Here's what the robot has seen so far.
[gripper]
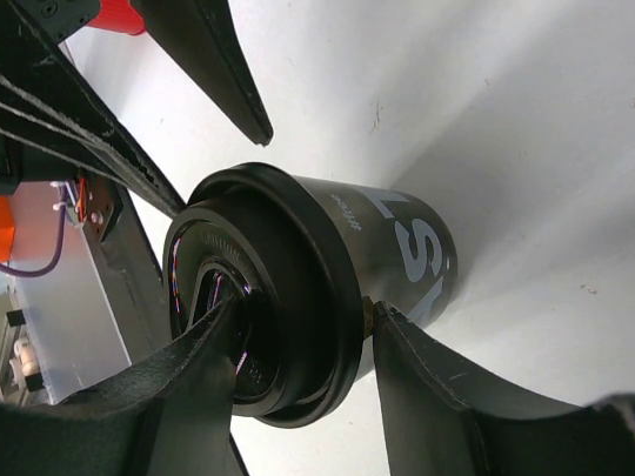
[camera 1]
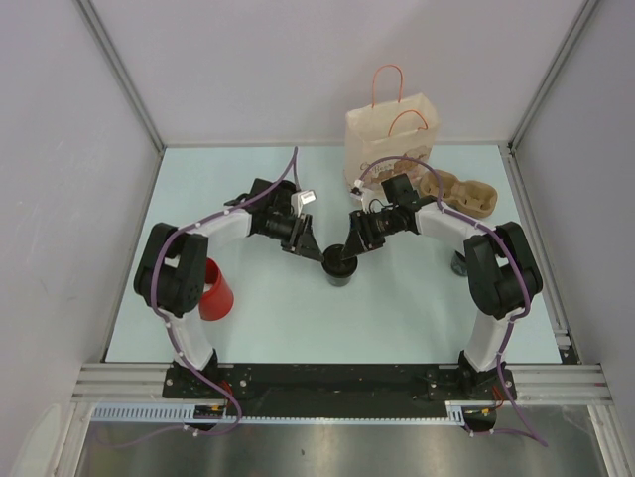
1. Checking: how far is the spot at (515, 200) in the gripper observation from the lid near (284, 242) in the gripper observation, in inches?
4.1
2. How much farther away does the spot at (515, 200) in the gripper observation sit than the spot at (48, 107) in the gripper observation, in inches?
2.1
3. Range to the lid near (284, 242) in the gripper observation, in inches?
5.0
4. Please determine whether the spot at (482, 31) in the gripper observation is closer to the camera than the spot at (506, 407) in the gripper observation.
no
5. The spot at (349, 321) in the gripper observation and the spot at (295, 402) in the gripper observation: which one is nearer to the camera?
spot at (349, 321) in the gripper observation
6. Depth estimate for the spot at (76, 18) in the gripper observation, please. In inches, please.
6.7
